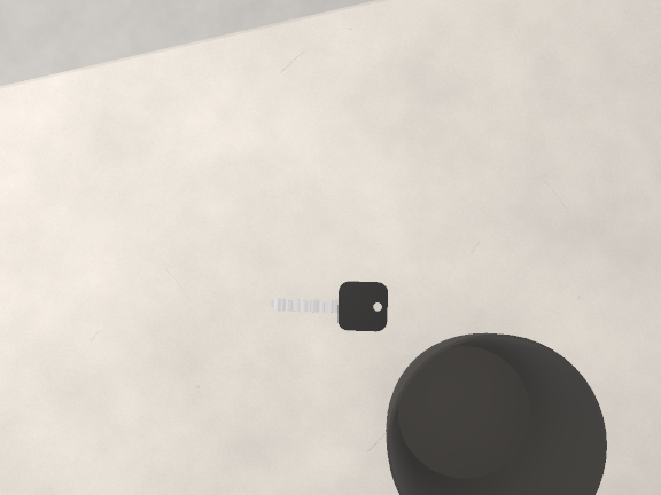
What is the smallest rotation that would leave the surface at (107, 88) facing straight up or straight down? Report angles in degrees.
0
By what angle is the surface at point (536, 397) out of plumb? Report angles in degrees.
8
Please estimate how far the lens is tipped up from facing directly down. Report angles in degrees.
5
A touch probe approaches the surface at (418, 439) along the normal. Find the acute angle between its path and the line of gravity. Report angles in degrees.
0
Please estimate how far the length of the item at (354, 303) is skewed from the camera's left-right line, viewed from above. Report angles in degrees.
2
